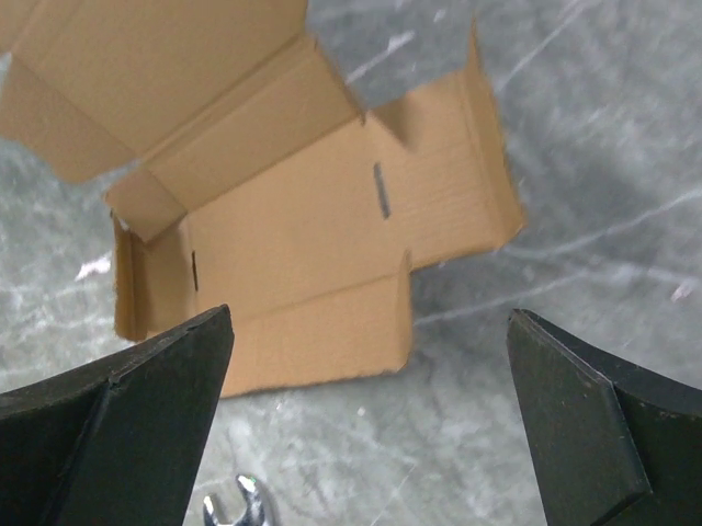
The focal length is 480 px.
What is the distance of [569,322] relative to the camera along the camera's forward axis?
10.88 inches

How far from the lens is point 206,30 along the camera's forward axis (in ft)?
0.817

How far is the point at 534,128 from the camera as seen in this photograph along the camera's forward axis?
31.1cm

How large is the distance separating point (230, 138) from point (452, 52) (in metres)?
0.173

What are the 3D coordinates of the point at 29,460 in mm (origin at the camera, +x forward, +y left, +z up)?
(69, 44, -27)

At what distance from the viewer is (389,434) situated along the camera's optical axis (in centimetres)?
29.2

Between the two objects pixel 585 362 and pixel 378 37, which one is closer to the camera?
pixel 585 362

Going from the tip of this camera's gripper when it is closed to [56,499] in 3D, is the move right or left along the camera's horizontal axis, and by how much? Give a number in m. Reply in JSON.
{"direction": "left", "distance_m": 0.050}

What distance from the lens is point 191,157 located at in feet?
1.065

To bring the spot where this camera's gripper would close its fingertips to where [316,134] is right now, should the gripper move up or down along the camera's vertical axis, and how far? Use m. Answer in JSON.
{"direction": "up", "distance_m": 0.096}

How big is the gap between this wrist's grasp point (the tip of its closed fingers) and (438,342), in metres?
0.159

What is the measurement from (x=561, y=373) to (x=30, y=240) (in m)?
0.451

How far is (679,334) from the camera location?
257 millimetres

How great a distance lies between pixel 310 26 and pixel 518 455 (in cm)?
35.1

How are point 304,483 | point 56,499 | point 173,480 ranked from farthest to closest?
point 304,483
point 173,480
point 56,499

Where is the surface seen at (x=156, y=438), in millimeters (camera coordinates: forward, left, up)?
(104, 41, -37)

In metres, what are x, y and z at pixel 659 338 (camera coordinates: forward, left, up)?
(0.260, -0.178, -0.043)

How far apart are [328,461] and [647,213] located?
251 mm

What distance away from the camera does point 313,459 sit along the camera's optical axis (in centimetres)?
30.3

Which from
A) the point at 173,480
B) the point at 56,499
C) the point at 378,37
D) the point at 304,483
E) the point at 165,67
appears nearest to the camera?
the point at 56,499

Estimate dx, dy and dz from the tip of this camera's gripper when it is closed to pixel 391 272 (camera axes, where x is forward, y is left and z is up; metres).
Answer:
(0.112, -0.016, 0.013)

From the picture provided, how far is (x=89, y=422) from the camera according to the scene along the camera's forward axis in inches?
3.23

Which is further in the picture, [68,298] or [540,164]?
[68,298]

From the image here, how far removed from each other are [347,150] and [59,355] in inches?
10.98

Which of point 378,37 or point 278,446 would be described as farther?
point 378,37

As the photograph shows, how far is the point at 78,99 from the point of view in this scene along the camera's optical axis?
30.4 centimetres

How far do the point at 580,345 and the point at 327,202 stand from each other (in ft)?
0.674
